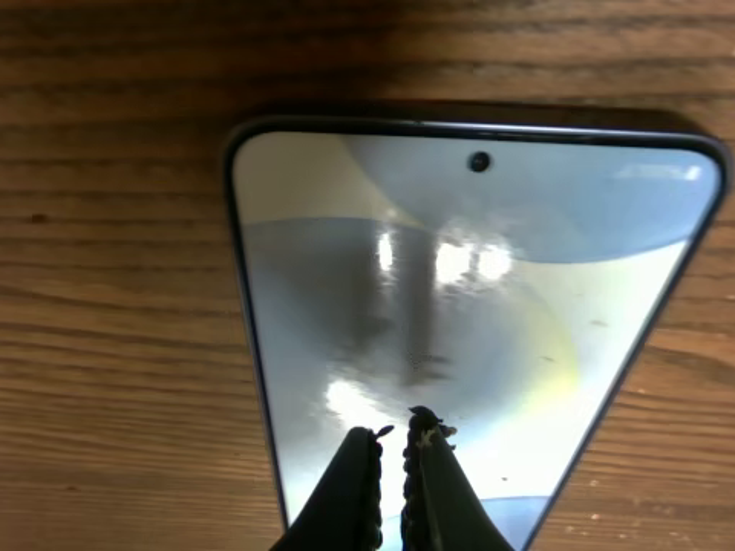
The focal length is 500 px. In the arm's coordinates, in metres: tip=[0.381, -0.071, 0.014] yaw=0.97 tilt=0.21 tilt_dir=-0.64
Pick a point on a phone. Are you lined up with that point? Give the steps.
Phone: at (469, 236)
Spot straight below the gripper: (372, 387)
Error right in the image ≈ 0.017 m
Error up in the image ≈ 0.039 m
Image right, in the arm's axes = (cos(yaw), sin(yaw)) = (cos(0.97), sin(0.97)) = (0.565, 0.825)
Image up, in the arm's axes = (-sin(yaw), cos(yaw)) = (-0.825, 0.565)
Move = error right · image right + error up · image up = 0.017 · (0.565, 0.825) + 0.039 · (-0.825, 0.565) = (-0.023, 0.036) m
New position = tip + move = (0.381, -0.071) + (-0.023, 0.036) = (0.358, -0.035) m
Distance to move = √((-0.023)² + 0.036²) = 0.043 m
Lined up (within 0.02 m)? 0.043 ≥ 0.02, so no
